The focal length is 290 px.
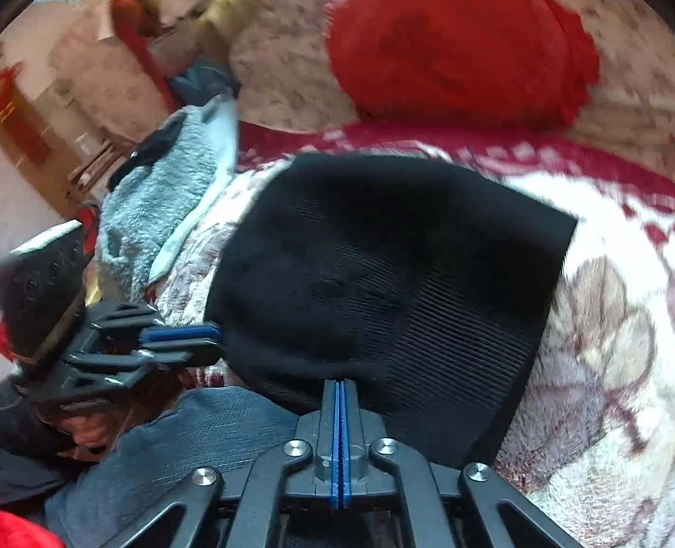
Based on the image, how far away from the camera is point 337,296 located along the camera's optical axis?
0.444ft

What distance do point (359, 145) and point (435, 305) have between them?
29.4cm

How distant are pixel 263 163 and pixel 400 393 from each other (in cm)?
49.8

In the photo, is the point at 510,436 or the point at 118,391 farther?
the point at 118,391

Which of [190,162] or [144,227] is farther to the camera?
[190,162]

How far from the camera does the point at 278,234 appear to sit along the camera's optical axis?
168 millimetres

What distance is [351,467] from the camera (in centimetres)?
6.7

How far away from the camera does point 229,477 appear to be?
2.43 inches

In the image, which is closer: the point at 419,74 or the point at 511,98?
the point at 511,98

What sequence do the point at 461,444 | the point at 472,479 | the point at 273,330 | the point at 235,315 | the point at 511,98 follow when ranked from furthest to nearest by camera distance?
the point at 511,98 → the point at 235,315 → the point at 273,330 → the point at 461,444 → the point at 472,479

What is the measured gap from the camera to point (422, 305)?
4.64 inches

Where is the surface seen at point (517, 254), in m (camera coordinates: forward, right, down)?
(0.100, 0.071, -0.010)

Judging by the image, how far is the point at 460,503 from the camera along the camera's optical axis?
0.175 feet

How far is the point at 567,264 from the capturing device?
0.409ft

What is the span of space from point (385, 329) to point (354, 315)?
0.016 metres

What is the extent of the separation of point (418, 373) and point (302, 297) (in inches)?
2.61

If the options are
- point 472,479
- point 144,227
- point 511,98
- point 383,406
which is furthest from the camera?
point 144,227

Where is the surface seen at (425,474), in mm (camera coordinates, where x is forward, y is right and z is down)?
(60, 23, 51)

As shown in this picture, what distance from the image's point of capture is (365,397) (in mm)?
113

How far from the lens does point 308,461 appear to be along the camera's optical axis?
70 mm

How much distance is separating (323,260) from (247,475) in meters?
0.105

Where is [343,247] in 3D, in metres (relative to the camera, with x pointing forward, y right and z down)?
(0.145, 0.003, -0.013)

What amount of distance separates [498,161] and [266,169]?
1.155 ft
